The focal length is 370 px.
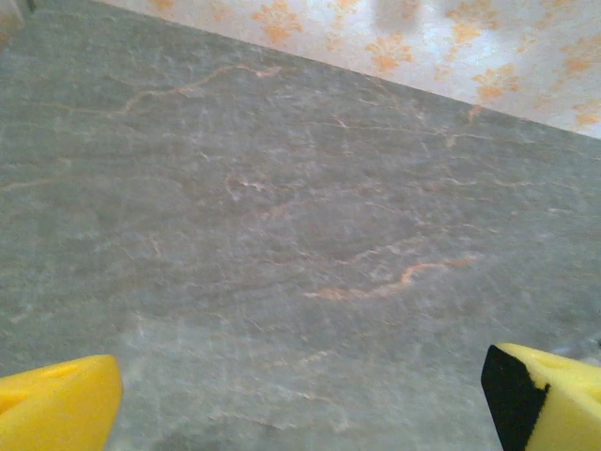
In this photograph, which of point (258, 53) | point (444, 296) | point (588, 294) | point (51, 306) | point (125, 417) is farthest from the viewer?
point (258, 53)

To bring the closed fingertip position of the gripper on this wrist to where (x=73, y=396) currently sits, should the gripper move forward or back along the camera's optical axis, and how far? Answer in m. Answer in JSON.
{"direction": "back", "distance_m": 0.017}

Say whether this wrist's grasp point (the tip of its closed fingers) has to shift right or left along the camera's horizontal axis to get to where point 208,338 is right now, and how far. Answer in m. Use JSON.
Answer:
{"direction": "left", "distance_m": 0.068}

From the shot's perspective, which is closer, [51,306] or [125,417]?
[125,417]

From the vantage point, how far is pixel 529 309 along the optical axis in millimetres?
352

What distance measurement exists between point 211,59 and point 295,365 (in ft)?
1.18

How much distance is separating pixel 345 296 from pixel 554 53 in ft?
1.26

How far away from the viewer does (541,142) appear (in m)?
0.49

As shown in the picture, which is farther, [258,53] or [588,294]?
[258,53]

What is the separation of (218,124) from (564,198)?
0.42 meters

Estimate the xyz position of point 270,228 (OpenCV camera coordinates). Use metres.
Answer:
(-0.023, 0.002, 0.342)

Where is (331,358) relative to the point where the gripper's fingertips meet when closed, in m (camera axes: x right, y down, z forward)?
(0.027, 0.070, 0.200)

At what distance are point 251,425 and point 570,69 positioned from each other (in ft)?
1.72

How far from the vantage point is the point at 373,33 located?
0.44 meters

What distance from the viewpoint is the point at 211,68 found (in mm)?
435

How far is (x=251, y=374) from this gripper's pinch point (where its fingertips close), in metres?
0.20

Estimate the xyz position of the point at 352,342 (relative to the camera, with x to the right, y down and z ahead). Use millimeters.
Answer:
(47, 95, 303)

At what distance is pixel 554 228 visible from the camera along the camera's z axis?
0.41 m

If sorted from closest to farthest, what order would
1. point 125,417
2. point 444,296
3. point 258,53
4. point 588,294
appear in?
1. point 125,417
2. point 444,296
3. point 588,294
4. point 258,53

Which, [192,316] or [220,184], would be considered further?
[220,184]

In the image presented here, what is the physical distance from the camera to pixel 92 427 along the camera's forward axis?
83 mm

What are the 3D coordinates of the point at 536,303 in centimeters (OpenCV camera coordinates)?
(23.5, 7.5, 35.7)

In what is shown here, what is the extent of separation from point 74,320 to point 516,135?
21.08 inches

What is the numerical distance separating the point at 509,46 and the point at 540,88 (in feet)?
0.26

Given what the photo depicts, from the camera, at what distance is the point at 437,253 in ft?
1.19

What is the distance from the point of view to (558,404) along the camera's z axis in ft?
0.22

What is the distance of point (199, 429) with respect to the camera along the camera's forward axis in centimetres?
25.2
